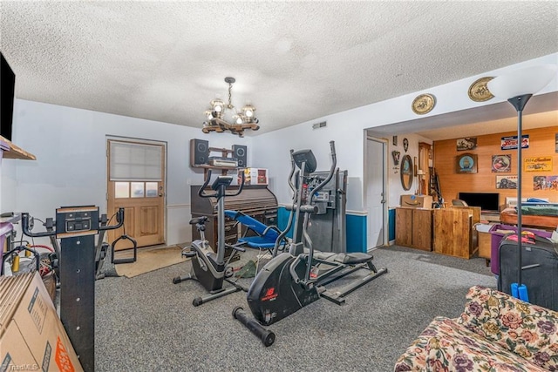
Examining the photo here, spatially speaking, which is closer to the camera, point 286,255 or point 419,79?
point 286,255

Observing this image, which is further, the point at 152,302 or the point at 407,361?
the point at 152,302

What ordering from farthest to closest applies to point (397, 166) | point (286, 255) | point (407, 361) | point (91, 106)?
point (397, 166), point (91, 106), point (286, 255), point (407, 361)

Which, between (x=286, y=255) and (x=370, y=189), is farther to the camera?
(x=370, y=189)

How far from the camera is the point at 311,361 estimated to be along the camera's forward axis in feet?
5.70

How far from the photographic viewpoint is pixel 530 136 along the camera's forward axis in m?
5.36

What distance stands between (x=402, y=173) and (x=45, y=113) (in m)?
6.65

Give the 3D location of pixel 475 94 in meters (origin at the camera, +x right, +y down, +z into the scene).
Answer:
(2.34, -1.09, 2.86)

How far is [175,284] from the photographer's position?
3.04 m

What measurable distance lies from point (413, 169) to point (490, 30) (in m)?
4.14

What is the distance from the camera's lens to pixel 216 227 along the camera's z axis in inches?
163

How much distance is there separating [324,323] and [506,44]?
120 inches

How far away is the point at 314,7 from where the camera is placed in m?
1.73

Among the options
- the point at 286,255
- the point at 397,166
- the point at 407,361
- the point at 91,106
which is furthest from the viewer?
the point at 397,166

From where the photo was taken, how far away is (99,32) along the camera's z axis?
201 cm

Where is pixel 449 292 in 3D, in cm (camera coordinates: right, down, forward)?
(199, 124, 281)

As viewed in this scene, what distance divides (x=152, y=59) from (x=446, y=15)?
8.66ft

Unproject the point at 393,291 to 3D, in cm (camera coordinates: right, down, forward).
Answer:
(135, 124, 284)

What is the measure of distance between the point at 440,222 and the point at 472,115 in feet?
6.54

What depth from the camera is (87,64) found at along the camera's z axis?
2.52 meters

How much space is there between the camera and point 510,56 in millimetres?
2410

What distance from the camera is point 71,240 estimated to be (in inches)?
52.9

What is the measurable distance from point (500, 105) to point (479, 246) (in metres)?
2.37
